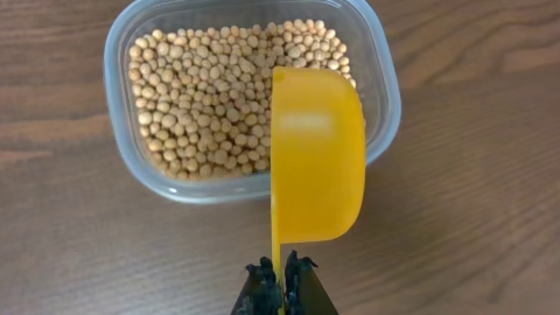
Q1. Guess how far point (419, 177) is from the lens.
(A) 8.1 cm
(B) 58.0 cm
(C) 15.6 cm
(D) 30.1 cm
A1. D

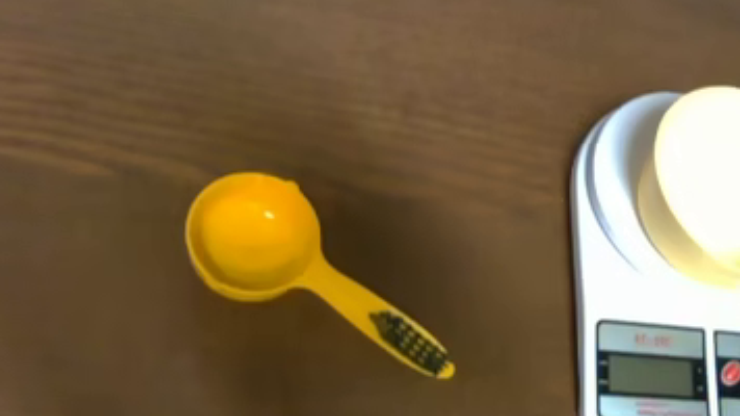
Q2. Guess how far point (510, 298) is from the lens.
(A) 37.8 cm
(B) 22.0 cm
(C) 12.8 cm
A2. A

